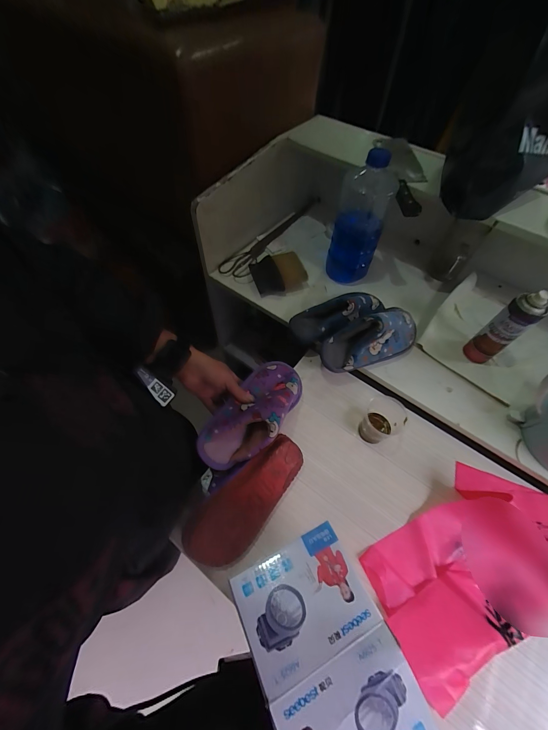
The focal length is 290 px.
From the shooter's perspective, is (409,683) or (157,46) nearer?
(409,683)

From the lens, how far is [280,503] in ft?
1.534

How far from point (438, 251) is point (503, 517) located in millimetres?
579

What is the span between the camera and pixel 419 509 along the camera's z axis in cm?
46.7

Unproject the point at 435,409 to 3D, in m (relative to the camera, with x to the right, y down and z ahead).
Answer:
(0.297, 0.081, 0.530)

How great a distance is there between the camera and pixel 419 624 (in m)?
0.380

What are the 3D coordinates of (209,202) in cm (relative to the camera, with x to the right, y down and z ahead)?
(-13.3, -33.3, 58.9)

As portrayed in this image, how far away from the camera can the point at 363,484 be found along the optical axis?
49.4 centimetres

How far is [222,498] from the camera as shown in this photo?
16.27 inches

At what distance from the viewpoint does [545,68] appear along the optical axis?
38.9 cm

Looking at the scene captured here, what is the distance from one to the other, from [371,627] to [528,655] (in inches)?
13.46

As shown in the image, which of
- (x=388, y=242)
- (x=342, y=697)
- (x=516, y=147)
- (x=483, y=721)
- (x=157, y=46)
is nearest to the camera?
(x=342, y=697)

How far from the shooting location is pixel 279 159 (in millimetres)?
674

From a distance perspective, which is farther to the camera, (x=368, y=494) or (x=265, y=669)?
(x=368, y=494)

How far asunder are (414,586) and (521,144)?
2.313ft

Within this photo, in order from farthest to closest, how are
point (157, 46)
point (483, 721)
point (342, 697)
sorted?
point (157, 46) > point (483, 721) > point (342, 697)

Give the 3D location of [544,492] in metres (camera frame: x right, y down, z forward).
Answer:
(0.453, 0.213, 0.482)

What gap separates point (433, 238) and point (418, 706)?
0.853 meters

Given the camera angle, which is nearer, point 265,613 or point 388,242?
point 265,613

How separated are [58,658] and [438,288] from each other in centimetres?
82.9

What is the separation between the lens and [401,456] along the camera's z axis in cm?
51.7

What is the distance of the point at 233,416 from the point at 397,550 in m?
0.321

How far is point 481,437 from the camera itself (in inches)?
20.00
